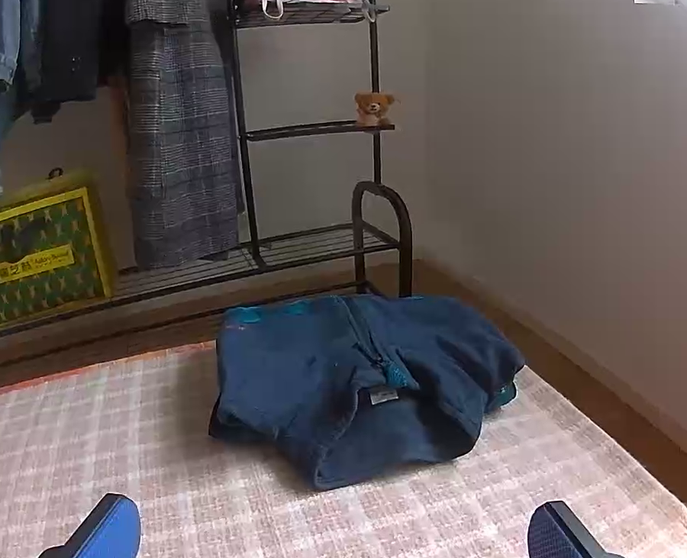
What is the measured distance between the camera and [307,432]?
388 mm

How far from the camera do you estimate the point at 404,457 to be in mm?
386

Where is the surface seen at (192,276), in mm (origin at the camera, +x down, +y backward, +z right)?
(-13, -1102, -364)

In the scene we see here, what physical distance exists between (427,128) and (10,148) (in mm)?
1361

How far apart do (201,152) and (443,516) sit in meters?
0.819

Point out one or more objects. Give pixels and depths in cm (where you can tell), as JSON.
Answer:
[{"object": "folded blue jacket", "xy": [366, 387], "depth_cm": 40.7}, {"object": "clothes rack", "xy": [312, 135]}]

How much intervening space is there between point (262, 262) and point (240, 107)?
393 mm

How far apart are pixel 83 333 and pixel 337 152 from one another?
984 millimetres

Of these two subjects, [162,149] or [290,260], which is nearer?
[162,149]

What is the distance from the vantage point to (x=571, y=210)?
1101 mm

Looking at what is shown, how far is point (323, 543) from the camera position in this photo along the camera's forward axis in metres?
0.319

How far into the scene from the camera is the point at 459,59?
1.380m

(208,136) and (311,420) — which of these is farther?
(208,136)

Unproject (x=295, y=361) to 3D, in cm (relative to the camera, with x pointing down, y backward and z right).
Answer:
(8.0, -45.0, -4.6)

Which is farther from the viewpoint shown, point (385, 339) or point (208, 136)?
point (208, 136)

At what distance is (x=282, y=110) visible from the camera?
1411mm

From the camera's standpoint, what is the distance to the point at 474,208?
149.5 centimetres

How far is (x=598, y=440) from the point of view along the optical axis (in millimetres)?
419
